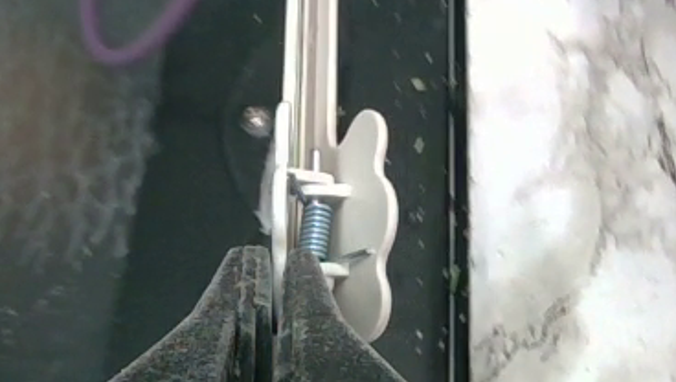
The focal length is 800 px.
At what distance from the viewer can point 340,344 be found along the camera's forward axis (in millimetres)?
98

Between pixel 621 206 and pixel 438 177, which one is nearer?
pixel 621 206

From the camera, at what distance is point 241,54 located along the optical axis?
13.20 inches

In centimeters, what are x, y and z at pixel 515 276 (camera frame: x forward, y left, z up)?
(27.0, -5.9, -2.8)

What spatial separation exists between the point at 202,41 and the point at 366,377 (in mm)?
278

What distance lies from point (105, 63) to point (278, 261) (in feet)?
0.805

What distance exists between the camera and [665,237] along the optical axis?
0.263 m

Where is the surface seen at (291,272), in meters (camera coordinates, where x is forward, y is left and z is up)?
(0.128, 0.008, -0.013)

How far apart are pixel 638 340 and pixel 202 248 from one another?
0.154 m

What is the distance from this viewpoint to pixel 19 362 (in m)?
0.298

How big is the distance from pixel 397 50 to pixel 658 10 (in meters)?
0.099

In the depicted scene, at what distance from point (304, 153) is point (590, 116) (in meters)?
0.157

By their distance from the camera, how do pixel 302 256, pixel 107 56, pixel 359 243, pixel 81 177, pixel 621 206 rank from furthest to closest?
pixel 107 56 > pixel 81 177 > pixel 621 206 > pixel 359 243 > pixel 302 256

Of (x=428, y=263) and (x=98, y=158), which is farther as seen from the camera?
(x=98, y=158)

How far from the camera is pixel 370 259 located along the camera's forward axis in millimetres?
158

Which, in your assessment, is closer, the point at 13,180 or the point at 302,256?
the point at 302,256

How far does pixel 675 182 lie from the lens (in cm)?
27.0

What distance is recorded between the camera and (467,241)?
0.919 feet

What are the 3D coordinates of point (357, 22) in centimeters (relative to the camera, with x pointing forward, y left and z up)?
(33.4, -0.8, 7.1)

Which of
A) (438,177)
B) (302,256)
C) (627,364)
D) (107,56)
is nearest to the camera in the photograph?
(302,256)

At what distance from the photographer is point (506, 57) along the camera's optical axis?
0.308 metres

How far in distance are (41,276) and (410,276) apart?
0.481ft

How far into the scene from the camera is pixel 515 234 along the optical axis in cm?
27.6
